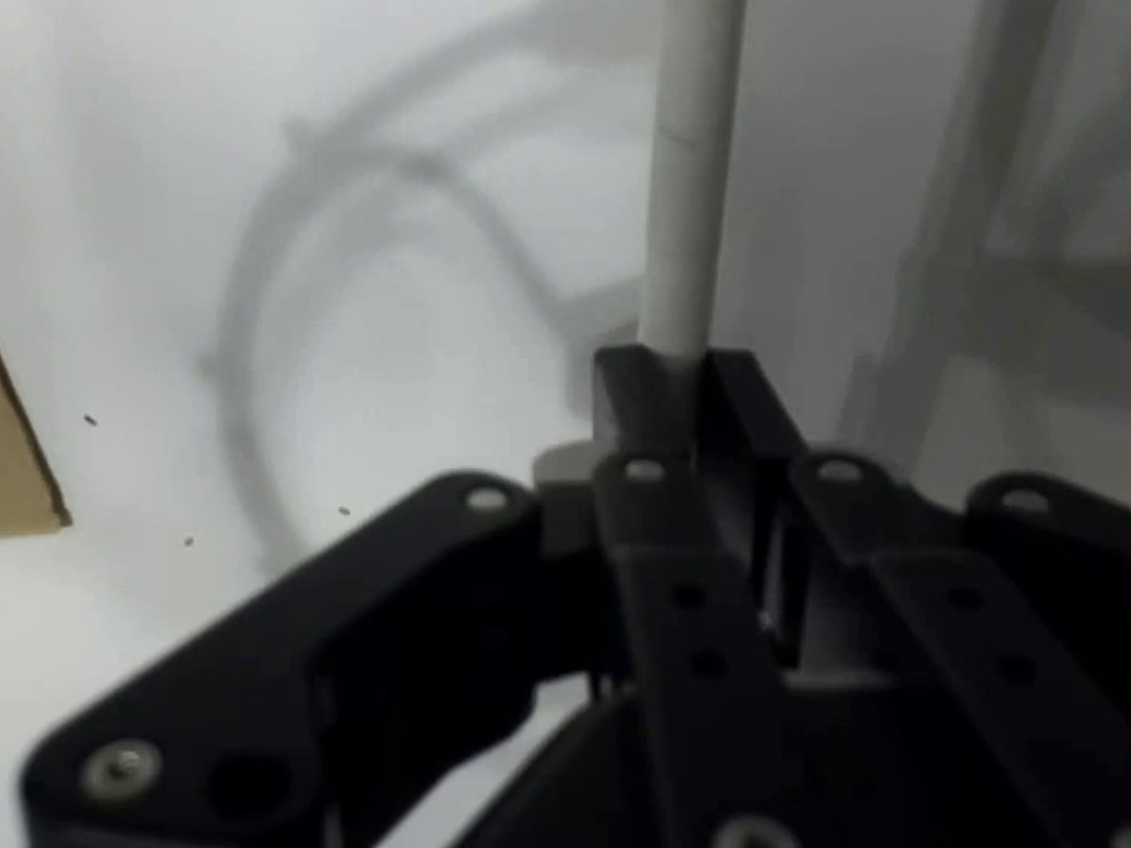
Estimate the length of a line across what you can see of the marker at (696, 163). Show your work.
True size ≈ 1.0 cm
Endpoints: (652, 161), (727, 166)
Apparent size = √((727 - 652)² + (166 - 161)²) = 75 px
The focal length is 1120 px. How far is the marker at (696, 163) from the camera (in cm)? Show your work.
Depth = focal length × true size / apparent size = 1120 × 1.0 / 75 = 14.9 cm
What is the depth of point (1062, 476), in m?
0.242
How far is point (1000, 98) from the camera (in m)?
0.214
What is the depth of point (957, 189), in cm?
22.2
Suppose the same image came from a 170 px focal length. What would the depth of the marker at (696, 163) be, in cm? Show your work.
Depth = focal length × true size / apparent size = 170 × 1.0 / 75 = 2.3 cm
